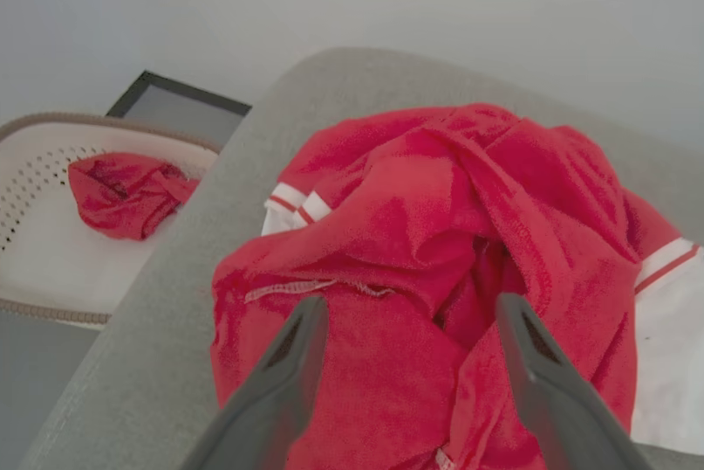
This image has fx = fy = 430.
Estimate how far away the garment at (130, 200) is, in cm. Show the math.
Actual size ~ 10.4 cm
Opposite edges: (127, 238), (134, 153)
Size in the image = sqrt((134 - 127)**2 + (238 - 153)**2) = 85 px
Distance from the camera = focal length * actual size / size in the image = 430 * 10.4 / 85 = 52.6 cm
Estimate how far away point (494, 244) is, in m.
0.204
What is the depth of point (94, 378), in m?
0.219
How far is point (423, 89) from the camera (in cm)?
34.7
